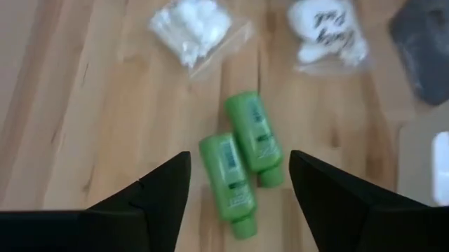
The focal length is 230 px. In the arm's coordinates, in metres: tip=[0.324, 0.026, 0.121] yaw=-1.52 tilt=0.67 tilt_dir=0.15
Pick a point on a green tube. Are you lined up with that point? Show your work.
Green tube: at (223, 164)
Spot straight below the gripper: (244, 180)
Error right in the picture ≈ -0.019 m
Error up in the picture ≈ 0.015 m
Picture right, in the arm's axes = (cos(yaw), sin(yaw)) = (cos(-1.52), sin(-1.52)) = (0.051, -0.999)
Picture up, in the arm's axes = (-sin(yaw), cos(yaw)) = (0.999, 0.051)
Move = error right × picture right + error up × picture up = -0.019 × (0.051, -0.999) + 0.015 × (0.999, 0.051) = (0.014, 0.020) m
Target = tip + move = (0.324, 0.026) + (0.014, 0.020) = (0.338, 0.046) m
Distance to move = √(0.014² + 0.020²) = 0.024 m
Lined up (within 0.02 m)? 0.024 ≥ 0.02, so no
